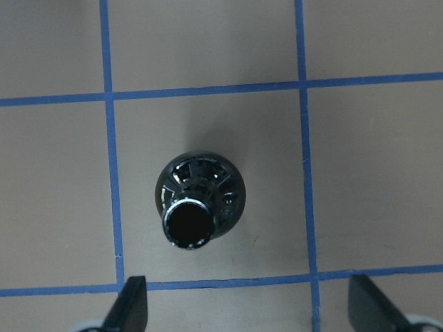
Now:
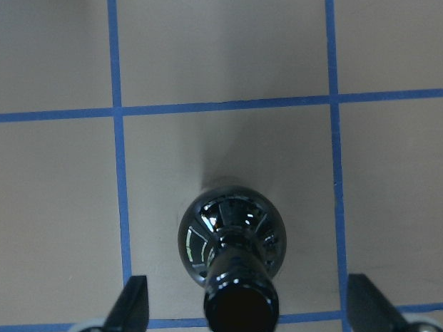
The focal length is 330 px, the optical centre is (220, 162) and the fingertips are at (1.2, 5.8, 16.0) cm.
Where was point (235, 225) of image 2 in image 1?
[201, 177]
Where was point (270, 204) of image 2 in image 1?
[235, 169]
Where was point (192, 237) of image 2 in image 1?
[165, 193]
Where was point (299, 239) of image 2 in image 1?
[271, 210]
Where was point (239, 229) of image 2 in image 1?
[203, 180]
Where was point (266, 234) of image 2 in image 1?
[227, 190]
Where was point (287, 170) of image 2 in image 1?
[262, 148]
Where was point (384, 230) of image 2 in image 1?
[348, 202]
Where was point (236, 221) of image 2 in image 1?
[202, 175]
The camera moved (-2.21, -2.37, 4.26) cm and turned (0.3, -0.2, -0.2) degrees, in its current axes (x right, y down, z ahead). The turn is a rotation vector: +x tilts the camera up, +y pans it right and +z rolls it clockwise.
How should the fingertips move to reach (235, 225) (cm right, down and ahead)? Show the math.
Same point in image 1: (201, 177)
Lens distortion: small
Without the rotation = (201, 177) rotated by (-0.3, 0.2, 0.2) degrees = (202, 179)
Disparity in y = 179 - 225 = -46 px
Pixels from centre = 179 - 162 = 17 px
Depth = (focal length * move down - pixels from centre * move ahead) / disparity = (330 * (-2.37) - 17 * 4.26) / (-46) = (-782.1 - 72.42) / (-46) = -854.52 / (-46) = 18.6 cm
Right of the camera = (x - centre x) * depth / focal length = (235 - 220) * 18.6 / 330 = 0.8 cm
Down from the camera = (y - centre y) * depth / focal length = (225 - 162) * 18.6 / 330 = 3.6 cm
From the fingertips = (right, down, depth) - fingertips = (0.8, 3.6, 18.6) - (1.2, 5.8, 16.0) = (-0.4, -2.2, 2.6) cm
Would closing now pinch that exact spot? no
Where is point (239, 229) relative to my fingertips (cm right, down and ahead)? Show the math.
Same point in image 1: (203, 180)
Lens distortion: small
Without the rotation = (203, 180) rotated by (-0.3, 0.2, 0.2) degrees = (204, 182)
Disparity in y = 182 - 229 = -47 px
Pixels from centre = 182 - 162 = 20 px
Depth = (focal length * move down - pixels from centre * move ahead) / disparity = (330 * (-2.37) - 20 * 4.26) / (-47) = (-782.1 - 85.2) / (-47) = -867.3 / (-47) = 18.5 cm
Right of the camera = (x - centre x) * depth / focal length = (239 - 220) * 18.5 / 330 = 1.1 cm
Down from the camera = (y - centre y) * depth / focal length = (229 - 162) * 18.5 / 330 = 3.8 cm
From the fingertips = (right, down, depth) - fingertips = (1.1, 3.8, 18.5) - (1.2, 5.8, 16.0) = (-0.1, -2.0, 2.5) cm
Would closing now pinch that exact spot? no
